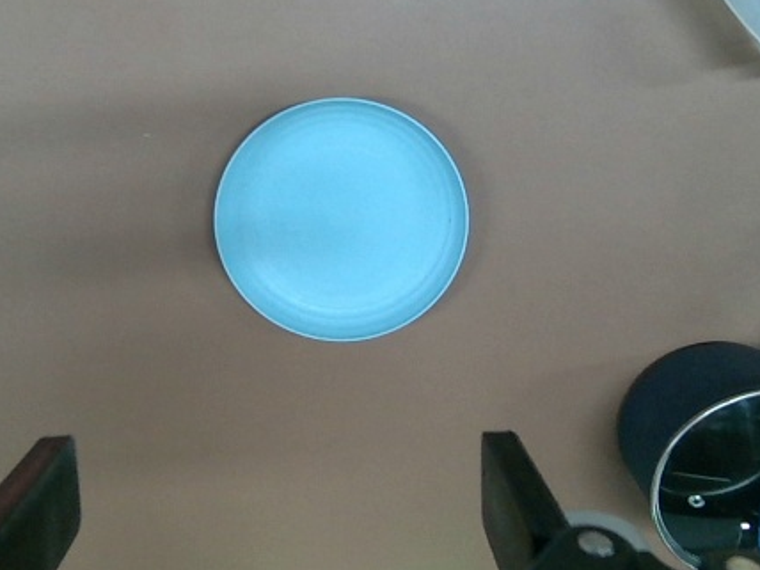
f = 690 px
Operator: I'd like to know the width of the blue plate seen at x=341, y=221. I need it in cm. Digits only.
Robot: 20.6
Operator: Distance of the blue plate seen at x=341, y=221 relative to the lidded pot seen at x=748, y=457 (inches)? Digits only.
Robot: 15.1
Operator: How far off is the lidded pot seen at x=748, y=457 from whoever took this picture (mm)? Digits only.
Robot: 555
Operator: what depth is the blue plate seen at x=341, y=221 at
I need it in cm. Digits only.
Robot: 56.1
